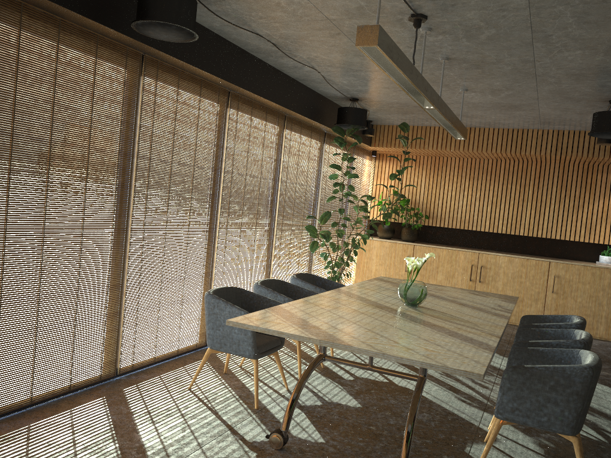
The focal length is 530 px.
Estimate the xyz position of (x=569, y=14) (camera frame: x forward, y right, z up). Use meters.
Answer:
(4.12, 2.05, 1.66)

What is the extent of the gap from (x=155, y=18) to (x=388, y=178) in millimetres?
7975

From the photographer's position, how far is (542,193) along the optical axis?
10113mm

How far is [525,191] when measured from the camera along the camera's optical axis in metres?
10.2

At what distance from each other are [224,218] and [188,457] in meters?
3.24

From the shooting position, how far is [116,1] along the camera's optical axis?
426 centimetres

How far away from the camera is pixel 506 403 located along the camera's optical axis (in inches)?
150

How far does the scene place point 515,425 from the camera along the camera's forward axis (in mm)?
4872

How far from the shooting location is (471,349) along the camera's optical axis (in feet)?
12.3

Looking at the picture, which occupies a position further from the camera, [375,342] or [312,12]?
[312,12]

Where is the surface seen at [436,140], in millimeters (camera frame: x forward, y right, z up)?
(9828, 2411, 1629)

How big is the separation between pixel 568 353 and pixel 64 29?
15.3ft

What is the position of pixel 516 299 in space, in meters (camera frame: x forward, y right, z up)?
(6.50, 2.58, -0.86)

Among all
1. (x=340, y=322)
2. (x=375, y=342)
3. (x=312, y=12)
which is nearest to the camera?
(x=375, y=342)

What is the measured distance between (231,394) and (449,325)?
6.85 feet

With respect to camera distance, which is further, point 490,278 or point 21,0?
point 490,278

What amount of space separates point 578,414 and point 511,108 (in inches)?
202

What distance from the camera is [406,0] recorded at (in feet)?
13.7

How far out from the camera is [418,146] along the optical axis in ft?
32.7

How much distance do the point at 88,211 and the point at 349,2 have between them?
2.79 metres

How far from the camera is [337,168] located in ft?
27.5

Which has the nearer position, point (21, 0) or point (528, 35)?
point (21, 0)

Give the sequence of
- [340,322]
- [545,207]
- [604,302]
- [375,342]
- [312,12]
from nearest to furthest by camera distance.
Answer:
[375,342] < [340,322] < [312,12] < [604,302] < [545,207]
